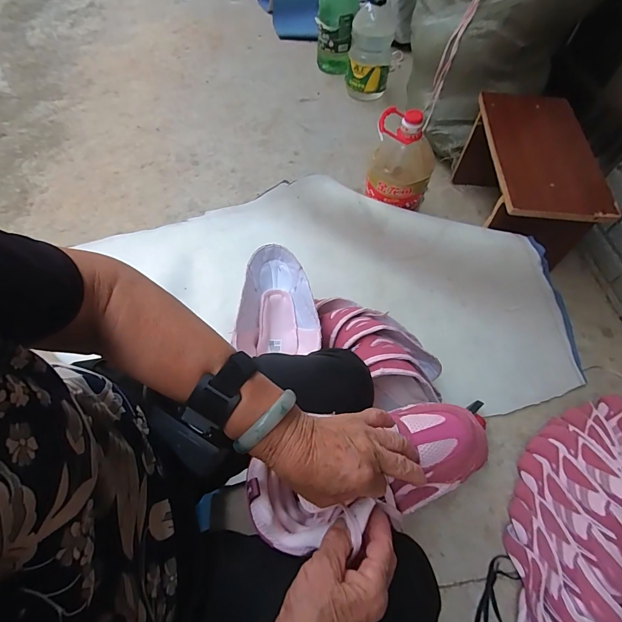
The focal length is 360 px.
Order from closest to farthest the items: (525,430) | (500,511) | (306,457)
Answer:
(306,457) < (500,511) < (525,430)

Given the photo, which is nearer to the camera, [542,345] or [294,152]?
[542,345]

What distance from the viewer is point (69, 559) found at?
0.212 metres

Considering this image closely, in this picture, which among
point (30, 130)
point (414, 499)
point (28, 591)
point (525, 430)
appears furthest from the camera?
point (30, 130)

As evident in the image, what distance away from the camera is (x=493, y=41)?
38.97 inches

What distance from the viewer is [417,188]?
0.920 meters

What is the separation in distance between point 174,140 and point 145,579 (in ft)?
4.544

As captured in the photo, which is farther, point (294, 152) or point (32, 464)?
point (294, 152)

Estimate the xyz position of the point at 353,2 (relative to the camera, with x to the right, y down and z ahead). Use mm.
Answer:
(156, -1130, 1352)

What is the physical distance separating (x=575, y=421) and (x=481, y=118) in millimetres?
808

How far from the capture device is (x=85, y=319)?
258mm

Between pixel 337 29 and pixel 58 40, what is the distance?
126.2 centimetres

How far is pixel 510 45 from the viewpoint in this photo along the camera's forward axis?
3.240ft

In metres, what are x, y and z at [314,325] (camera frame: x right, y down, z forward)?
(0.005, 0.026, 0.658)

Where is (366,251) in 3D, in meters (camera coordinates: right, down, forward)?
(0.148, -0.159, 0.980)

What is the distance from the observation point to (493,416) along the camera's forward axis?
0.849m

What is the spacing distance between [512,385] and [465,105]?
2.788ft

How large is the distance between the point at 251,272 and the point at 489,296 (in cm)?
61.1

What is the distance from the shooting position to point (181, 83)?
1.497 meters

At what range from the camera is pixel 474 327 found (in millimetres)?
935

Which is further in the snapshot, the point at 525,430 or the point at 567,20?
the point at 567,20

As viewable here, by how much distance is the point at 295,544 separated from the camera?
0.331 m

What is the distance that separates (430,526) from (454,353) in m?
0.402
